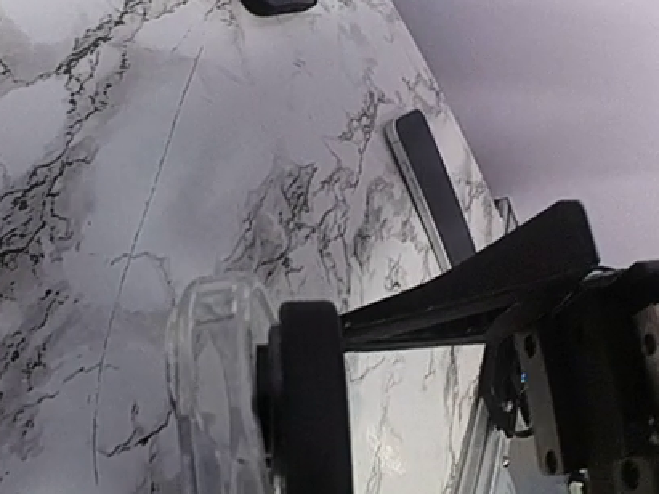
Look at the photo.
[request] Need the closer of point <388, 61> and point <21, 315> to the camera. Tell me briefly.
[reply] Point <21, 315>, by the look of it.
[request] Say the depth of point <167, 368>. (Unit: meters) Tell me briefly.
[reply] It's 0.169 m away.
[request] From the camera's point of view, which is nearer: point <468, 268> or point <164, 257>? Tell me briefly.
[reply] Should be point <468, 268>.
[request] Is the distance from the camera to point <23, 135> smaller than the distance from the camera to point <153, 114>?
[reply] yep
